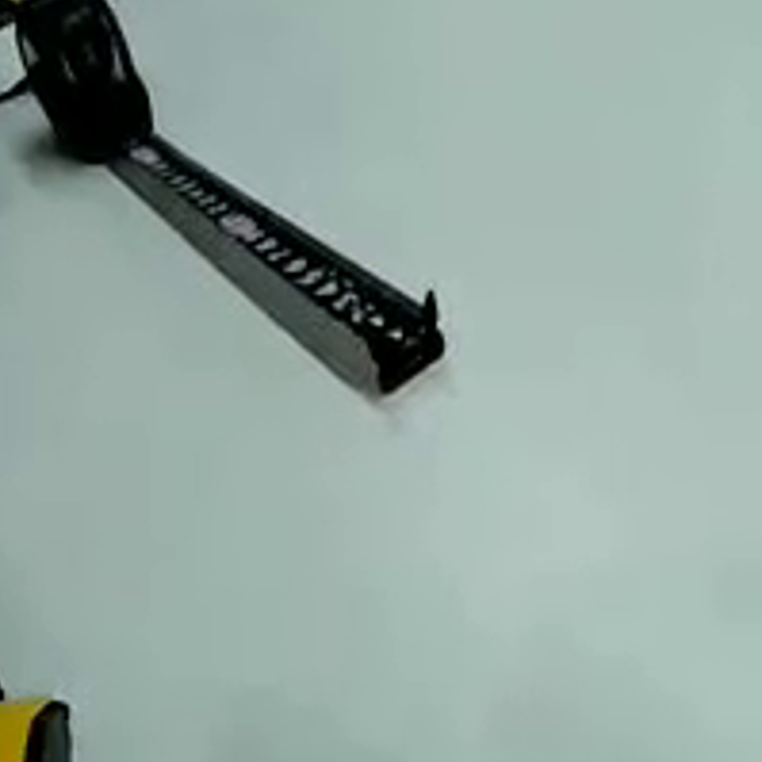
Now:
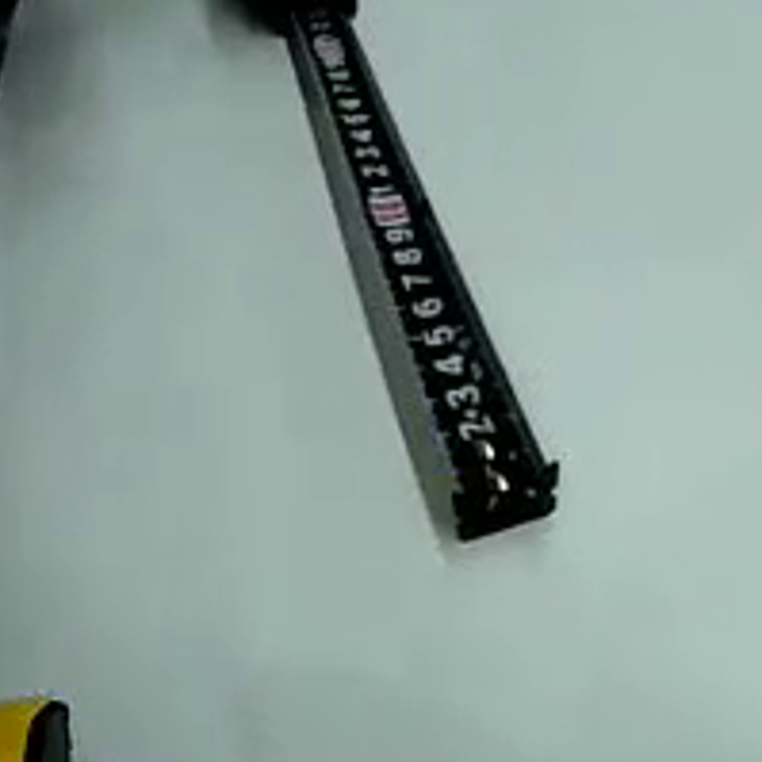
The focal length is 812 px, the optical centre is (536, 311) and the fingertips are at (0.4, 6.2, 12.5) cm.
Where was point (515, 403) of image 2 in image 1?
[430, 317]
